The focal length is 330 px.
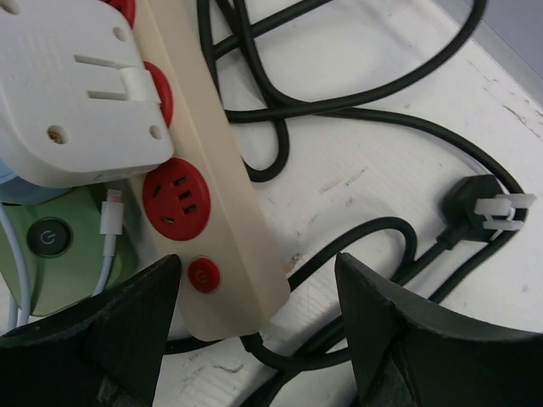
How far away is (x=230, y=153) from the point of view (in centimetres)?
15.2

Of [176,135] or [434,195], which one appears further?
[434,195]

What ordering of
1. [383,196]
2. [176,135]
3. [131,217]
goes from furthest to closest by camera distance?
[383,196] → [131,217] → [176,135]

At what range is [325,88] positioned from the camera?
0.204 m

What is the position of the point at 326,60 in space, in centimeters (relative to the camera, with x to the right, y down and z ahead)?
(3.1, -9.1, 20.5)

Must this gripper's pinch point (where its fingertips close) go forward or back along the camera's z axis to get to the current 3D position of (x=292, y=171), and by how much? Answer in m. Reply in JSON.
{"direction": "forward", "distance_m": 0.048}

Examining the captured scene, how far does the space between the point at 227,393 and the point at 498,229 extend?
0.186m

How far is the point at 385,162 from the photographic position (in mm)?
209

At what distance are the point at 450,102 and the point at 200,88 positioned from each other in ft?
0.559

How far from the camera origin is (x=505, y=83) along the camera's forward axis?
0.234 metres

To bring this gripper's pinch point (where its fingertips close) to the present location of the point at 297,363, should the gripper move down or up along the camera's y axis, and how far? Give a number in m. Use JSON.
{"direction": "down", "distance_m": 0.058}

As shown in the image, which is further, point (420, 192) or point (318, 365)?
point (420, 192)

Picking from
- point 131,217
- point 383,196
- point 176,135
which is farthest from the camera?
point 383,196

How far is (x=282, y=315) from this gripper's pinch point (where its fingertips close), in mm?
56

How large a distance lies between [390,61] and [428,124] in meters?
0.049

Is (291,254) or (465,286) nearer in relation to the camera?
(291,254)

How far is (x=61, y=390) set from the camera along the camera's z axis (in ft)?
0.212

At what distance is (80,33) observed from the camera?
11.0cm

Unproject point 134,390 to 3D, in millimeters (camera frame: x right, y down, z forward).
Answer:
(-43, 56, 99)

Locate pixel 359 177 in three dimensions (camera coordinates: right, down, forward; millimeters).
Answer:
(51, -18, 205)

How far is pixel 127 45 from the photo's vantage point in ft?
0.411

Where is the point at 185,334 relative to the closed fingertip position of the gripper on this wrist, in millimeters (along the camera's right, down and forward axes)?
(-41, 44, 27)

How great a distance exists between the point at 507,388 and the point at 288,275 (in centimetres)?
14.4

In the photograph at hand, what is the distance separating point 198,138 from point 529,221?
0.760 feet

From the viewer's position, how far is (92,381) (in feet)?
0.247

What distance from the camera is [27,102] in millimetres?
91

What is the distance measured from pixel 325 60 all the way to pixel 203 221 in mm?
132
